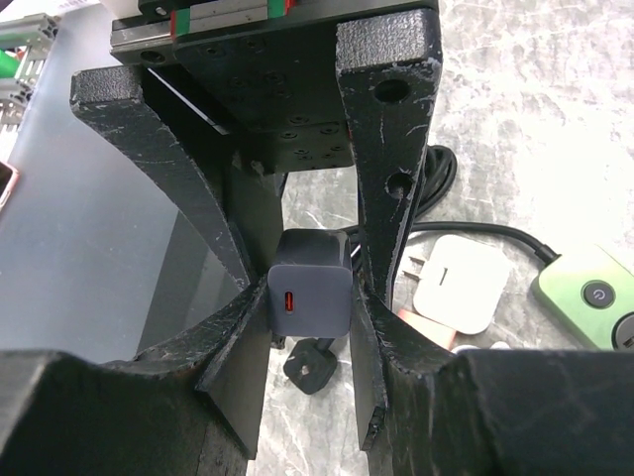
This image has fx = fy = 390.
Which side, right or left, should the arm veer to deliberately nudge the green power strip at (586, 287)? right
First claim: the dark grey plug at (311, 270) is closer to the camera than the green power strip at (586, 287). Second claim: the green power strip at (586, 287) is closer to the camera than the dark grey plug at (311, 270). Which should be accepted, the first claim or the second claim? the first claim
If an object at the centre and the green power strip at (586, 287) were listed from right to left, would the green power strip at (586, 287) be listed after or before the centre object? before
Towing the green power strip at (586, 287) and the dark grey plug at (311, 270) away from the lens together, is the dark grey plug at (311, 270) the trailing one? yes
